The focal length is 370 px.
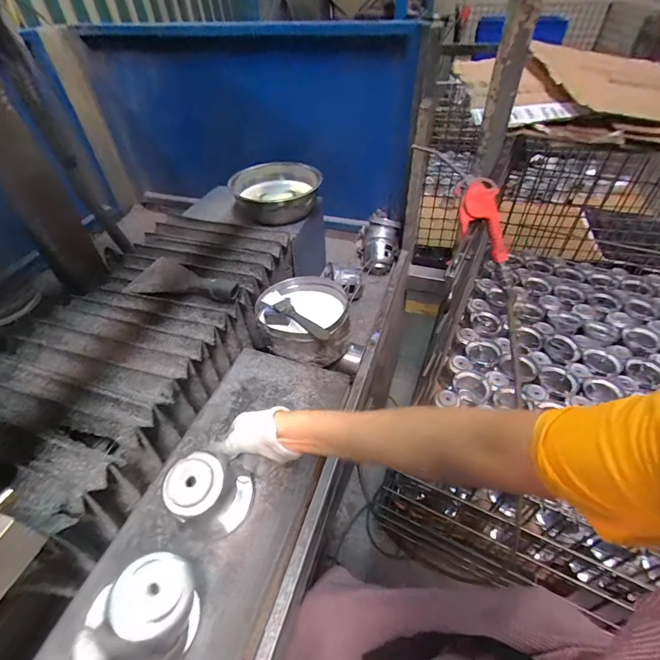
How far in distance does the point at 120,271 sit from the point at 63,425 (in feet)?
1.041

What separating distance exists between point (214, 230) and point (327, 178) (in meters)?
0.445

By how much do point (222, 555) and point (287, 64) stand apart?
2.948ft

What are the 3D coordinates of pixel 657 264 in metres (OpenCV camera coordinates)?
(1.201, -0.238, 1.350)

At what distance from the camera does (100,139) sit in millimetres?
1007

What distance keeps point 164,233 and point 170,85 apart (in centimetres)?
49.6

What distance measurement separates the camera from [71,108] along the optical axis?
36.23 inches

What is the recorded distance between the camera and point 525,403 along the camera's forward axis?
0.867 m

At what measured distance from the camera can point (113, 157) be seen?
1047mm

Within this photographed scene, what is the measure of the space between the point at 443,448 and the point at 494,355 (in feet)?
2.249

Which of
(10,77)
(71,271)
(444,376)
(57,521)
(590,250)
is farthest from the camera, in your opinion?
(590,250)

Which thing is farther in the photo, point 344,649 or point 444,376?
point 444,376

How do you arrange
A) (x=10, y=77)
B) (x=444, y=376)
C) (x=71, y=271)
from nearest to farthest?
(x=10, y=77)
(x=71, y=271)
(x=444, y=376)

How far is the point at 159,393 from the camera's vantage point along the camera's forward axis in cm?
46.6

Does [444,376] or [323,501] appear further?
[444,376]

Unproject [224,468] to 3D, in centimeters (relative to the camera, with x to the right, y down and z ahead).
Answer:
(-11.1, 14.6, 38.9)

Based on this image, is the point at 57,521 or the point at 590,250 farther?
the point at 590,250

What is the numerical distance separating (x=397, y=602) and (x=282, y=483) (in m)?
0.251

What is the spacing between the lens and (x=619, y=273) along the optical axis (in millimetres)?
1152

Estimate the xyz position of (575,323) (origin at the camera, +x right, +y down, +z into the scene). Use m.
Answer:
(0.682, -0.019, 1.025)

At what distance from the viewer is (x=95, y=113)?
96.8cm

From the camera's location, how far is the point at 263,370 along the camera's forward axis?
0.576 m

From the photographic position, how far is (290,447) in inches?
16.13
